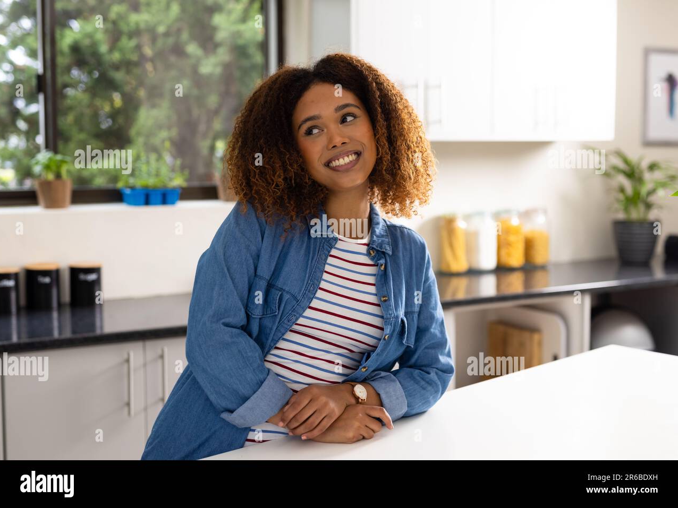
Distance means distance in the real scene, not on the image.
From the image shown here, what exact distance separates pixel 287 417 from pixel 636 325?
2.39 metres

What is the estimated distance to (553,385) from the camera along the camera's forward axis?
145 centimetres

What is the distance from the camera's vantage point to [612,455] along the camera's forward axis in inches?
43.4

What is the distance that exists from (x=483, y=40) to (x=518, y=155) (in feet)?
2.34

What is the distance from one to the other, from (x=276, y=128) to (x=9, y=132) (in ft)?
5.24

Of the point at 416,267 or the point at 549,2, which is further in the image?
the point at 549,2

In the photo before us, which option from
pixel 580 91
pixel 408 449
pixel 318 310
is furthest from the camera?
pixel 580 91

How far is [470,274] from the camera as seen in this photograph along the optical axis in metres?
3.11

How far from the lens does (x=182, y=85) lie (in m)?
2.84

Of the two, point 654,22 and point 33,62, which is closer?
point 33,62

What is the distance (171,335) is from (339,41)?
1.28 meters

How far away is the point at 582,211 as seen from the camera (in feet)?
11.8

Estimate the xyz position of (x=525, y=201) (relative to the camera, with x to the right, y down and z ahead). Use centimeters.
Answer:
(89, -25, 342)

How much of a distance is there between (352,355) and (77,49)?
189 cm

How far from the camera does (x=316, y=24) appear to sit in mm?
2770

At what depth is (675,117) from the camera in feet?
12.2

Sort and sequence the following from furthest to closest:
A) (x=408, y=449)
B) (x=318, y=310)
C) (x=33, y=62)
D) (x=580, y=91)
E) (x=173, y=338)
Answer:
(x=580, y=91)
(x=33, y=62)
(x=173, y=338)
(x=318, y=310)
(x=408, y=449)

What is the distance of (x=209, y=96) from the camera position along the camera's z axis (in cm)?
290

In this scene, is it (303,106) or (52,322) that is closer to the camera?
(303,106)

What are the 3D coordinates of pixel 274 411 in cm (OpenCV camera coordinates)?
(-11, 27, 122)

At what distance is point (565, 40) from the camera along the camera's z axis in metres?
3.05

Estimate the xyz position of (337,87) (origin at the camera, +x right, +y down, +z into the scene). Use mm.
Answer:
(-4, -321, 1374)

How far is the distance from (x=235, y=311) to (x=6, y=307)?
134 centimetres
